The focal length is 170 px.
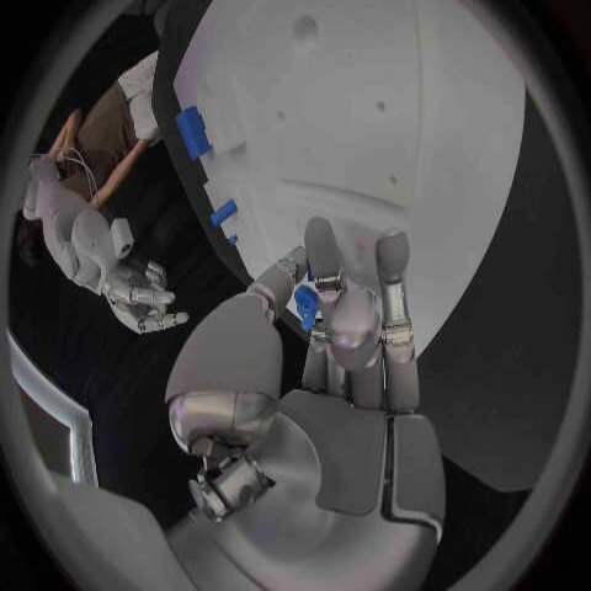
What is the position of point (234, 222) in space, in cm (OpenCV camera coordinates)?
(-10.2, -9.4, 25.1)

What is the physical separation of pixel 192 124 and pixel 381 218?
0.232 metres

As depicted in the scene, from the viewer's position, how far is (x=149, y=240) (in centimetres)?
63.0

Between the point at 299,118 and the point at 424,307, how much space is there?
0.446 ft

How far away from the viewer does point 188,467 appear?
495mm

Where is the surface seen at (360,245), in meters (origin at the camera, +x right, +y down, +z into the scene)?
(0.045, -0.030, 0.120)

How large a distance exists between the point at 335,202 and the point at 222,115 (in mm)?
123

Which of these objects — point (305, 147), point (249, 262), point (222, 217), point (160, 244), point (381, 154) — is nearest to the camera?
point (381, 154)

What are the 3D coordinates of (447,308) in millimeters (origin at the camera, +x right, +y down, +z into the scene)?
(103, 7, 92)

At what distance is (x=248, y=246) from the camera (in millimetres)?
279

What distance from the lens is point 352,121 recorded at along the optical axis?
68mm

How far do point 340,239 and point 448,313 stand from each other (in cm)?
9.4

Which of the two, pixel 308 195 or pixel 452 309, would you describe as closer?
pixel 452 309

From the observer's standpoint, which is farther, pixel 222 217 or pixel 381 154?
pixel 222 217

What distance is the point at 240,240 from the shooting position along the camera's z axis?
0.930 ft

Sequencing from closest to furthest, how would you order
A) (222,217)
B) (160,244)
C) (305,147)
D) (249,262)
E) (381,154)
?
(381,154) < (305,147) < (222,217) < (249,262) < (160,244)

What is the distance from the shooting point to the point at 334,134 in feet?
0.261

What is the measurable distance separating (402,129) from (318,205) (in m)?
0.079

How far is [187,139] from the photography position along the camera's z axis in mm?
154

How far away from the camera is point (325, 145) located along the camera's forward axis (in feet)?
0.288

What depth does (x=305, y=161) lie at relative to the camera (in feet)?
0.343

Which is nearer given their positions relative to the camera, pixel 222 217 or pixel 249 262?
pixel 222 217
